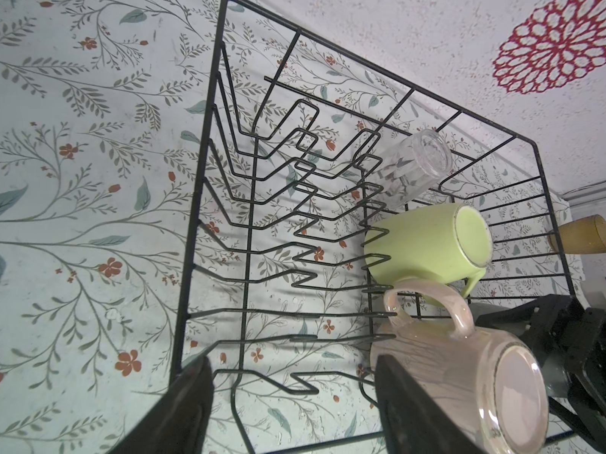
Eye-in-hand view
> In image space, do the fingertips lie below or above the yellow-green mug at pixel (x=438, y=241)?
Below.
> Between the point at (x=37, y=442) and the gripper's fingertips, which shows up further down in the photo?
The point at (x=37, y=442).
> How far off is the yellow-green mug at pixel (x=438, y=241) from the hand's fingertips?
0.193 meters.
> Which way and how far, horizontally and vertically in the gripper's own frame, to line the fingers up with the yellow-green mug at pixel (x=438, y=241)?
Right by 0.132 meters, down by 0.030 meters.
